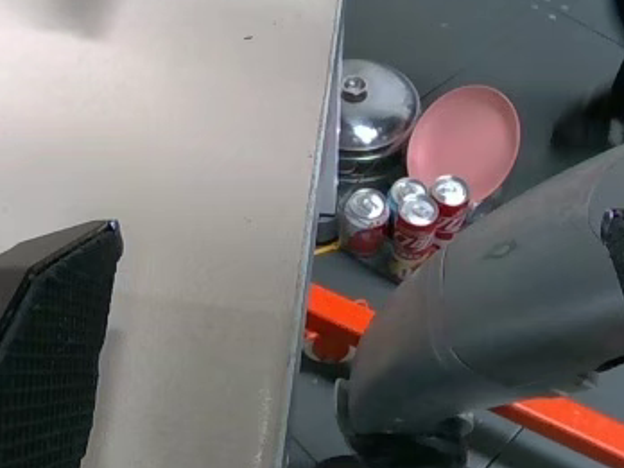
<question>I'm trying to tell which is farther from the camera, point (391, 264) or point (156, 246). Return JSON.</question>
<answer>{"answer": "point (391, 264)"}</answer>
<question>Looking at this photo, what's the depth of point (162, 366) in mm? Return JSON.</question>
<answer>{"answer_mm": 117}</answer>
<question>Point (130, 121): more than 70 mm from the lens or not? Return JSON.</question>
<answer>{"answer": true}</answer>
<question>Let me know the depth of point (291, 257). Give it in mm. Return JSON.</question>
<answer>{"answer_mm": 132}</answer>
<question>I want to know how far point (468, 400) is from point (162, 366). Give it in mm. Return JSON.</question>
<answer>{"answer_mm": 311}</answer>
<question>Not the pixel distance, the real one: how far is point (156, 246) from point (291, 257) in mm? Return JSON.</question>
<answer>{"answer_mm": 25}</answer>
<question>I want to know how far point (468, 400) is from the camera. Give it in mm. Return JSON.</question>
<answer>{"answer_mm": 398}</answer>
